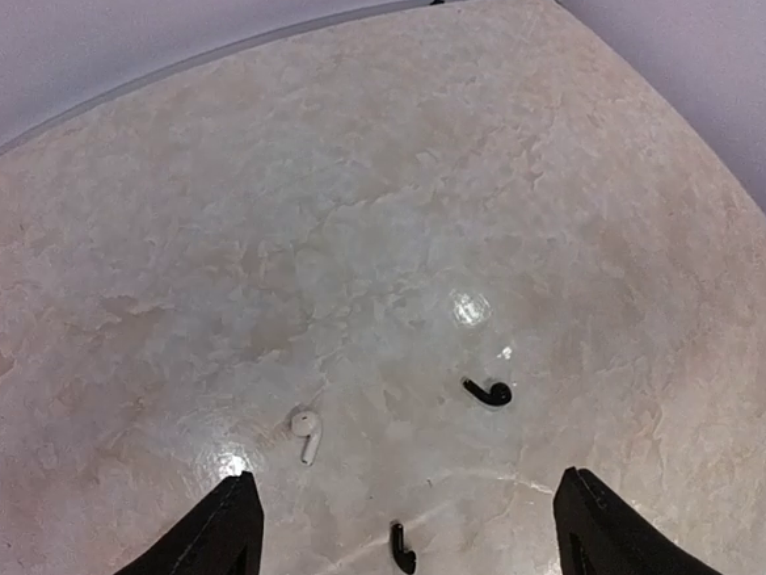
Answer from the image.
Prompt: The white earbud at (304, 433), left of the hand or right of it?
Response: Left.

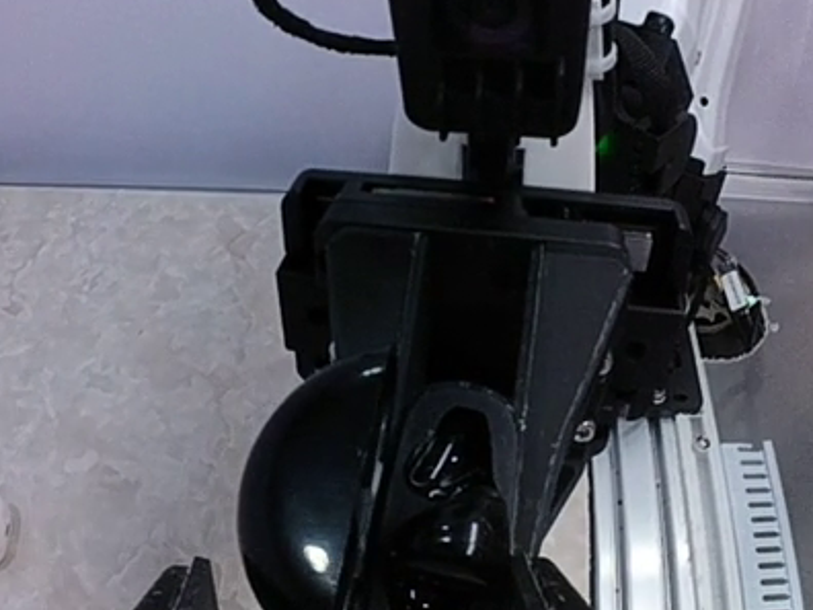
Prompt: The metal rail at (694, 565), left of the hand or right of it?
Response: Right.

